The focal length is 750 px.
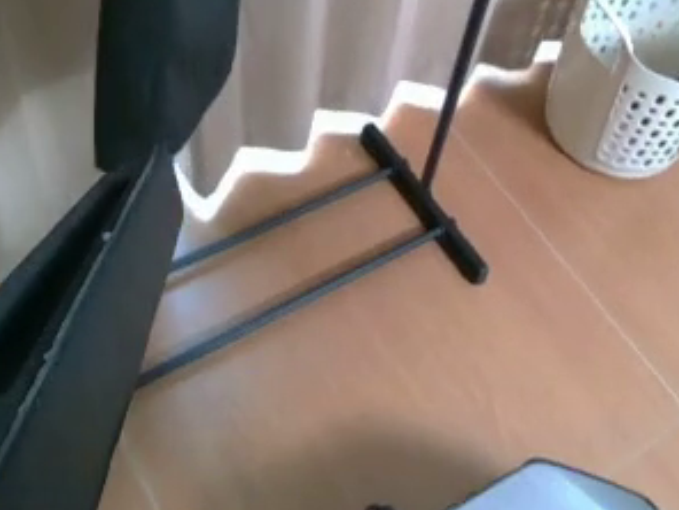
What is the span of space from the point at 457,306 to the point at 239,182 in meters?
0.470

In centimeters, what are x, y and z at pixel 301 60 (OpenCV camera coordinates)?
(-6.1, -32.4, 123.5)

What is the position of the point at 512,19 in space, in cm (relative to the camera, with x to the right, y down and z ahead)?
(36.4, -49.5, 151.9)

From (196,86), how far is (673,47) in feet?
4.247

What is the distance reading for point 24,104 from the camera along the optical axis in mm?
1052

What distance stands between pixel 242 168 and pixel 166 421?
19.51 inches

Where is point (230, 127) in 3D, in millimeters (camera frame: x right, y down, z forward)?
(-187, -226, 1323)

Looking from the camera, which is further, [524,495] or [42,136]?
[42,136]

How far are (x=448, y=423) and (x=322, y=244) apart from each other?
391 mm

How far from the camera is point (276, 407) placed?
1.214m

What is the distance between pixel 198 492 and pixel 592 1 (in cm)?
104.8

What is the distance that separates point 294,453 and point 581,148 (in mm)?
831

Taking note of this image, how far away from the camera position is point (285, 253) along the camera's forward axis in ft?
4.471

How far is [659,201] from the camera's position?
1.522m

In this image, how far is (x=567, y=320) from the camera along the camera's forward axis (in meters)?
1.347

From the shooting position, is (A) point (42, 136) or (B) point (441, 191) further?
(B) point (441, 191)

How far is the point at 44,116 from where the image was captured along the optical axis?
1.081m

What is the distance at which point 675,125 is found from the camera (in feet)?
4.429

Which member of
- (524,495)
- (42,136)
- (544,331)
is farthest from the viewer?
(544,331)

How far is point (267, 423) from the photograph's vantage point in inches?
47.09

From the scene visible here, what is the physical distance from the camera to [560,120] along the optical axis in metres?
1.512

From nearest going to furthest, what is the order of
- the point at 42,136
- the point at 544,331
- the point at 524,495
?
the point at 524,495
the point at 42,136
the point at 544,331

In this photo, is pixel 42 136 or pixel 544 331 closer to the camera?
pixel 42 136
